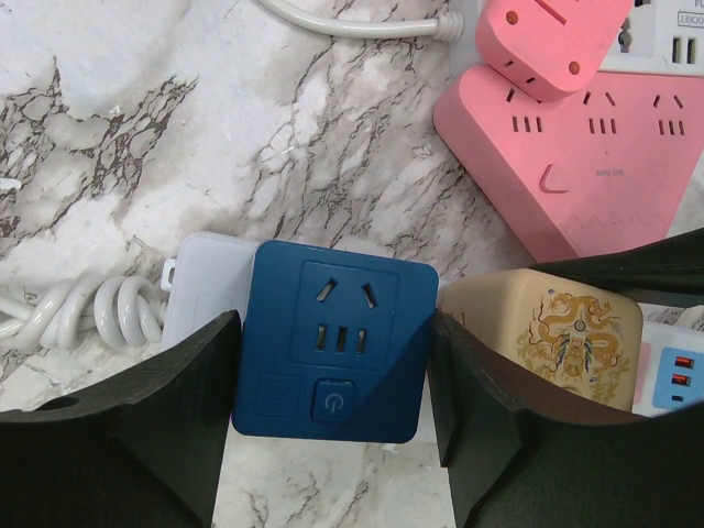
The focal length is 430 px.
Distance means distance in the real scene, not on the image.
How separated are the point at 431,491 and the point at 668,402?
14.1cm

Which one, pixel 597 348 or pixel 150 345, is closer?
pixel 597 348

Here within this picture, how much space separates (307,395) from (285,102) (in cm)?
14.4

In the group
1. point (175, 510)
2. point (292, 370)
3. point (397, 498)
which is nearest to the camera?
point (175, 510)

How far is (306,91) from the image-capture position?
0.21 m

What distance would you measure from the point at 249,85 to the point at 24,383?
0.17 m

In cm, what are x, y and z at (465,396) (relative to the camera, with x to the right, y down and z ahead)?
(2.5, 2.9, 9.8)

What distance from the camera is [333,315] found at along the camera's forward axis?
0.13 meters

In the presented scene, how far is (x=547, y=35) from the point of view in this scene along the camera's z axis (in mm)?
186

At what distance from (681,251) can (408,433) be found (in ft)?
0.34

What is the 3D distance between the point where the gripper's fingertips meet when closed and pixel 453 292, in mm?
60

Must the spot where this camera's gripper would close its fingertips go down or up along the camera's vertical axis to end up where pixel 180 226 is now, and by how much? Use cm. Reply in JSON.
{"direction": "up", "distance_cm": 3.9}

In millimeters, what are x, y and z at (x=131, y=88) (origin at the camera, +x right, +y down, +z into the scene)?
(-102, -82, 194)

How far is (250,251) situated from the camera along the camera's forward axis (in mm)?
177

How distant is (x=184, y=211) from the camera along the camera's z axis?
0.20 meters

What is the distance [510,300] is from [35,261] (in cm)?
20.2

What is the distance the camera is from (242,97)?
0.20m

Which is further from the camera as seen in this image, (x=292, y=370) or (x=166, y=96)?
(x=166, y=96)

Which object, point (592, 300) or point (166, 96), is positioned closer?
point (592, 300)

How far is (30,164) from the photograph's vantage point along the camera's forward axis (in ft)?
0.61

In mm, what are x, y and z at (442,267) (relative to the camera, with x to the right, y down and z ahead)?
(47, -1, 235)

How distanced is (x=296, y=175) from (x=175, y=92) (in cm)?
6.6

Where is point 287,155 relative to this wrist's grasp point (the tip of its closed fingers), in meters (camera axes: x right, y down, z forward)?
(-0.027, -0.075, 0.062)

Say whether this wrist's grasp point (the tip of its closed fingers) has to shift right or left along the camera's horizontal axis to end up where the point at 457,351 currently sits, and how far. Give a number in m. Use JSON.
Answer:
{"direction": "right", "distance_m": 0.032}

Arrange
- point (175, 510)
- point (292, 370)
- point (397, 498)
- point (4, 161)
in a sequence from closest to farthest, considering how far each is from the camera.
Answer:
point (175, 510), point (292, 370), point (4, 161), point (397, 498)

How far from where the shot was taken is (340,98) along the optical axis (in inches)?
8.46

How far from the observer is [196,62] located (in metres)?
0.20
